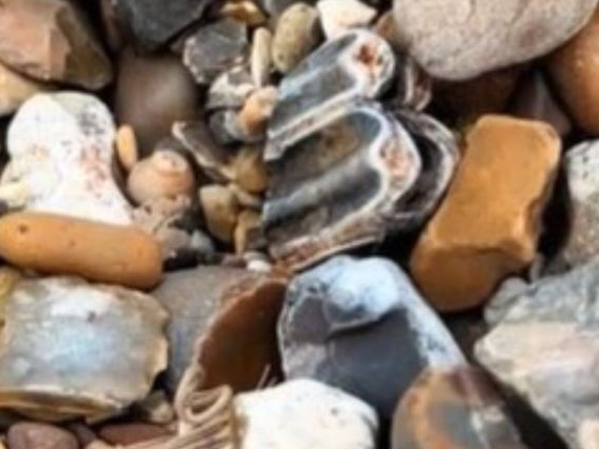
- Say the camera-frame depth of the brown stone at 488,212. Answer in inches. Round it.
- Approximately 17in.
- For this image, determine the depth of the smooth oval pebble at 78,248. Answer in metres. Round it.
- The smooth oval pebble at 78,248 sits about 0.43m away.
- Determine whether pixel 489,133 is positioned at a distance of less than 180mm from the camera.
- no
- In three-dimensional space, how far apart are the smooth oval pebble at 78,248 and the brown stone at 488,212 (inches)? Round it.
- Around 2in.
